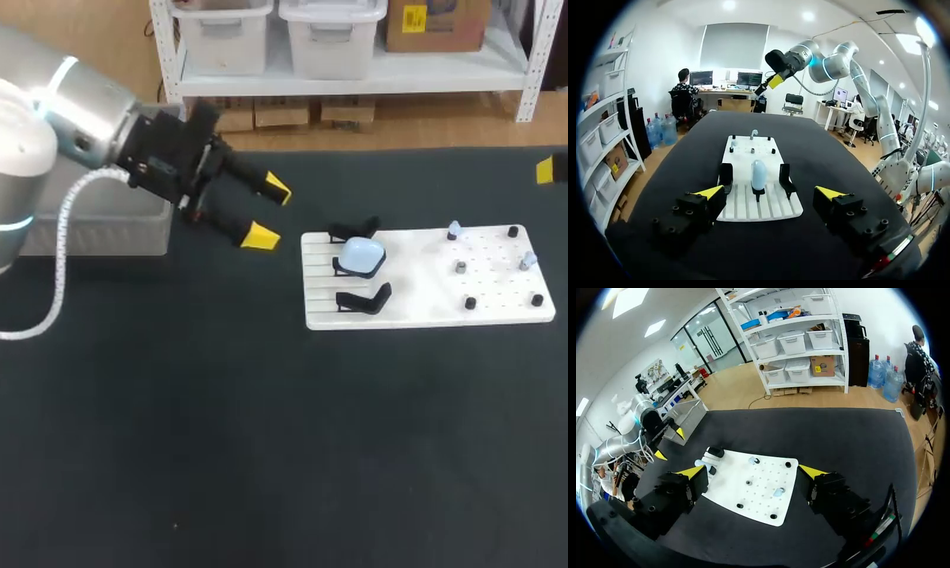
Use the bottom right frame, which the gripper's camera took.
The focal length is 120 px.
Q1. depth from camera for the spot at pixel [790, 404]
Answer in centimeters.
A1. 156 cm

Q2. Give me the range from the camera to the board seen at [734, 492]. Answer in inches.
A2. 10 in

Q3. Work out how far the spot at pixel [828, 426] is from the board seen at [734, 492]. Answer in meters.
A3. 0.30 m

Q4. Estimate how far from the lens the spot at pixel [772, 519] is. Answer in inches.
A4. 8 in

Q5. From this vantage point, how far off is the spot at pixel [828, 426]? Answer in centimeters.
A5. 29 cm

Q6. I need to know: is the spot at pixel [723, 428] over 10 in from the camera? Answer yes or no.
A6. yes

